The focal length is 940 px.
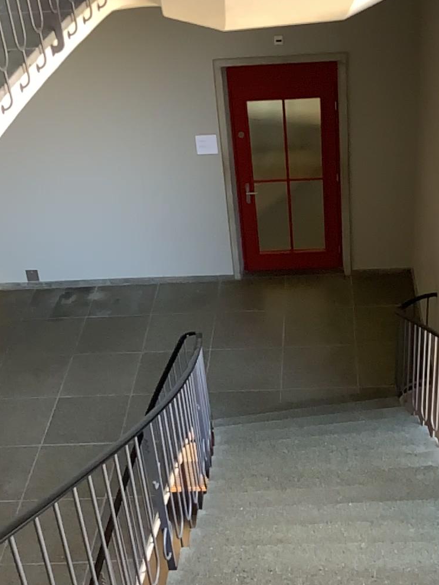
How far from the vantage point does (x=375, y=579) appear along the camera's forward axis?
4.09 m

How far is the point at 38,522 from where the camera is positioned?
276 centimetres

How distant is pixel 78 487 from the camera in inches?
123

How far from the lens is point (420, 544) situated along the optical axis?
14.8 feet
